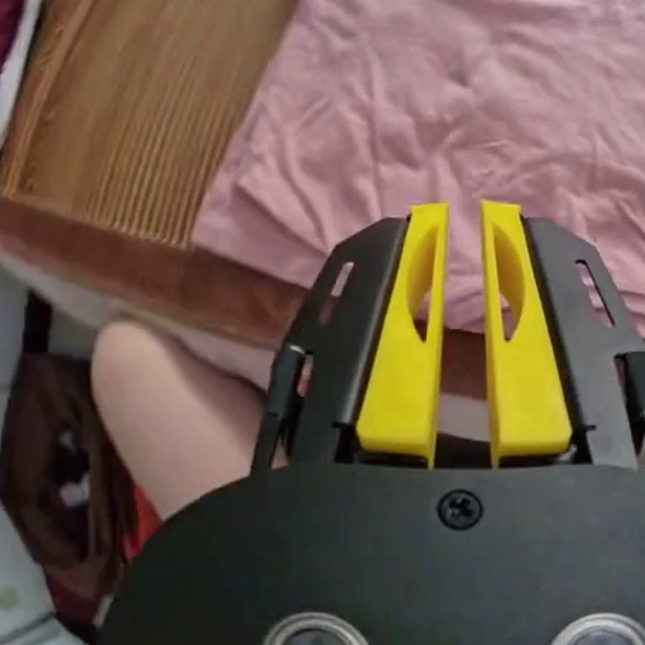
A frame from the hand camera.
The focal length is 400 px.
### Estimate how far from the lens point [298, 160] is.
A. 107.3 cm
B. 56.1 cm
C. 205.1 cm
B.

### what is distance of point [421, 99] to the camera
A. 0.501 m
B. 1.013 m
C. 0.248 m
A.

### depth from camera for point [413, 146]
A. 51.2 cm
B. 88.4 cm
A.

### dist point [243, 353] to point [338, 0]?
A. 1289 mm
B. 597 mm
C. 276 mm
B.

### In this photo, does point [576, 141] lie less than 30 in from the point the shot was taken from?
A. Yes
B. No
A.

